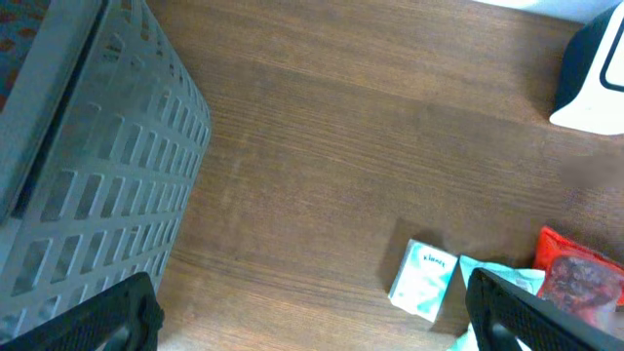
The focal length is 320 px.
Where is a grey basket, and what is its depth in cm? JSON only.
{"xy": [88, 146], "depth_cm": 17.3}
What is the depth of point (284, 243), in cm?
38.4
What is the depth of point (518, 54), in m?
0.405
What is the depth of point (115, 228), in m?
0.231
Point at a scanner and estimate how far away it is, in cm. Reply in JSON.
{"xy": [595, 88], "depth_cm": 33.1}
